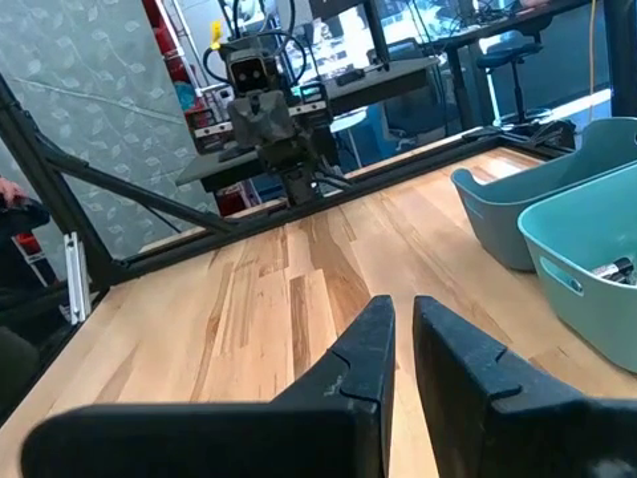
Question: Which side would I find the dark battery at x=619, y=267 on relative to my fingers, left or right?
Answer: Right

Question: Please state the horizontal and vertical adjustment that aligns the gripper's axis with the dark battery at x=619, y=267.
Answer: 7.8 in right and 3.5 in down

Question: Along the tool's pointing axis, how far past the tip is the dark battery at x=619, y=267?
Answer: 8.9 in

